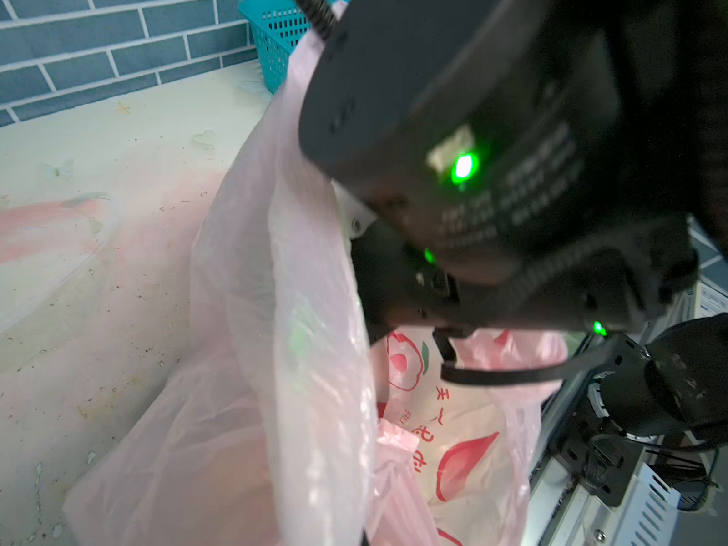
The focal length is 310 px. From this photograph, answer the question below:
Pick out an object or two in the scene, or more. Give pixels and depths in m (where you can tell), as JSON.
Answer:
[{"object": "plastic bag", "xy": [300, 378]}, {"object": "floral tabletop", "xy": [40, 283], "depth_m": 0.284}]

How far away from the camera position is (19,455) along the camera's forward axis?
209mm

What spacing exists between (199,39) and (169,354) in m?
0.532

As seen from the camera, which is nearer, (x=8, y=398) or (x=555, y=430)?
(x=8, y=398)

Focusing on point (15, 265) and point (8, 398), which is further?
point (15, 265)

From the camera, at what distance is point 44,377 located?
0.242 metres

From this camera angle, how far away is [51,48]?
0.395 meters

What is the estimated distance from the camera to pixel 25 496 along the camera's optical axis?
197mm

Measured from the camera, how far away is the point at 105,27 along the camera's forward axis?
16.88 inches

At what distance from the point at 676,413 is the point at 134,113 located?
0.734m

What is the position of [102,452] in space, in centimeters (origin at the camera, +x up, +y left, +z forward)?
(-14.4, 22.5, 22.6)

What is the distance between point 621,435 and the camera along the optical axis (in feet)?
1.127

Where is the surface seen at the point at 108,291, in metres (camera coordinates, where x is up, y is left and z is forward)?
(-0.019, 0.277, 0.298)

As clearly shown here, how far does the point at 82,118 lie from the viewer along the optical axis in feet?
1.372

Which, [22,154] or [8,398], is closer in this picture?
[8,398]

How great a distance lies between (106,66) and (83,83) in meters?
0.042

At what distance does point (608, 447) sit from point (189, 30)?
0.798m

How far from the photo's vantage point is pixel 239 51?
60.4 centimetres
